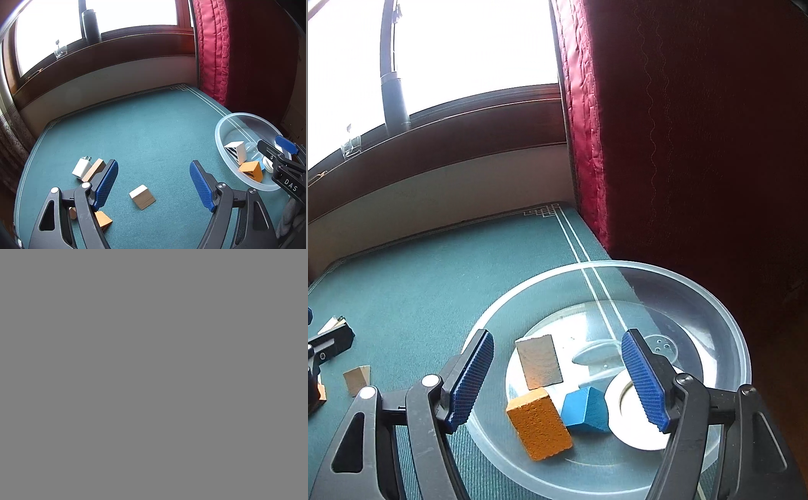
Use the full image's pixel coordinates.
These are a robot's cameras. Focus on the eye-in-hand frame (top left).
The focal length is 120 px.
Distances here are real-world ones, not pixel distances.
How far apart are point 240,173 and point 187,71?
517 mm

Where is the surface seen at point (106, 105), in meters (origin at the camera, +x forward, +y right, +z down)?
(0.462, -0.197, -0.102)

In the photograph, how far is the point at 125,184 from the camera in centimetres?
19.4

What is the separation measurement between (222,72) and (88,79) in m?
0.52

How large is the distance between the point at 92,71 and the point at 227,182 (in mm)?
565

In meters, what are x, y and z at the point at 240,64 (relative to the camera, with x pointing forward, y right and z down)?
(0.251, 0.276, -0.207)

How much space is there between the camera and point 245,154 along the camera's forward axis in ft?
0.61

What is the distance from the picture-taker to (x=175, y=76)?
0.52 meters

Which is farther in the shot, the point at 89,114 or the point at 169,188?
the point at 89,114

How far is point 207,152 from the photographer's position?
0.23 m

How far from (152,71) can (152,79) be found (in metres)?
0.04

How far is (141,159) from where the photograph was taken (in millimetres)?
236

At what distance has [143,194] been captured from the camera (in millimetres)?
161

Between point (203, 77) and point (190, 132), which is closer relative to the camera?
point (190, 132)

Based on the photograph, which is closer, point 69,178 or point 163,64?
point 69,178

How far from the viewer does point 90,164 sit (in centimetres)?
22.2

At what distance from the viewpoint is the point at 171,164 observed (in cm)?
21.8
